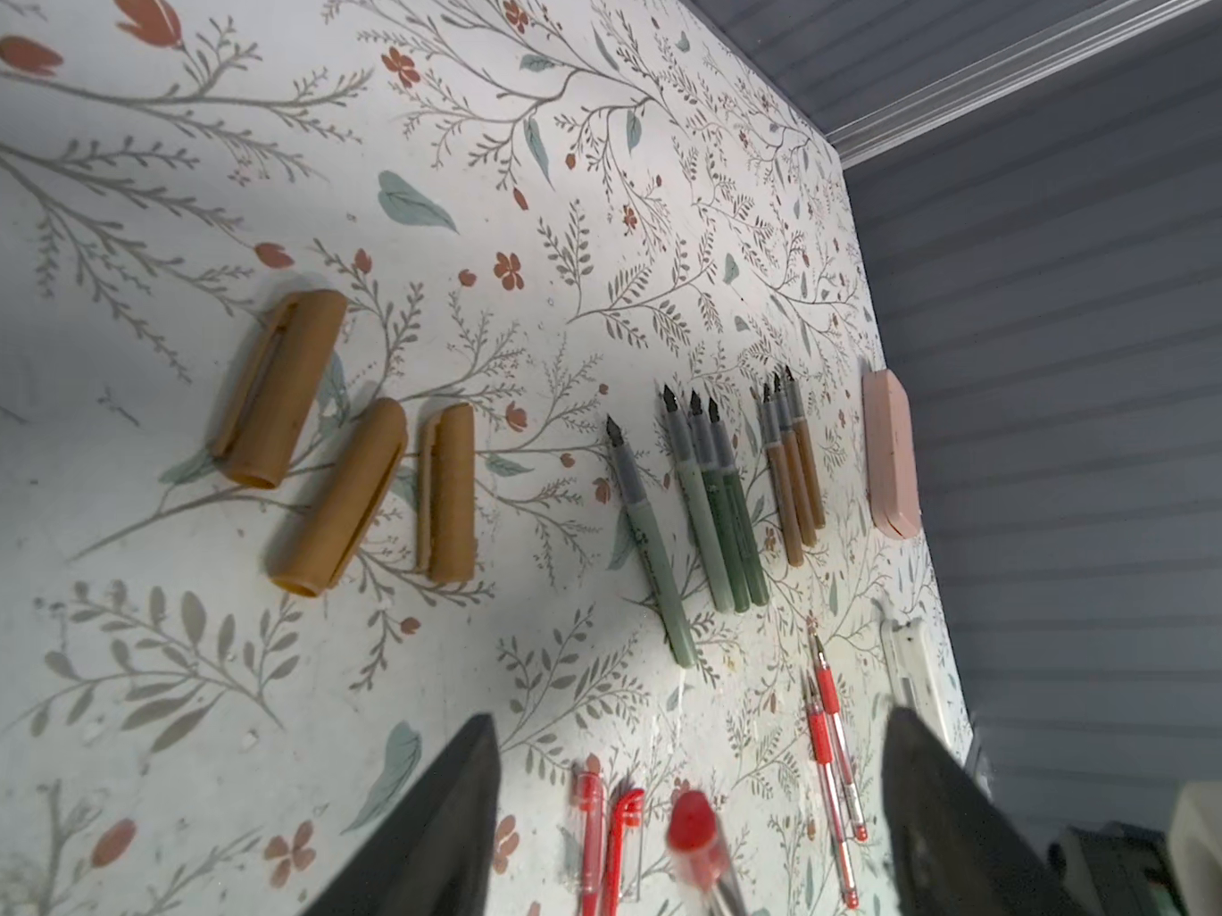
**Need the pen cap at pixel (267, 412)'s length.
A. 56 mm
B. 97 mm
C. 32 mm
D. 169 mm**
A

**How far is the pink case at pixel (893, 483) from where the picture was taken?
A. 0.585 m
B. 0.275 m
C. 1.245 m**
A

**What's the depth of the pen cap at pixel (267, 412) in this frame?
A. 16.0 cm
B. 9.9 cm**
A

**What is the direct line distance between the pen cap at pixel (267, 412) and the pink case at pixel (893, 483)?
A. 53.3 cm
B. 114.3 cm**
A

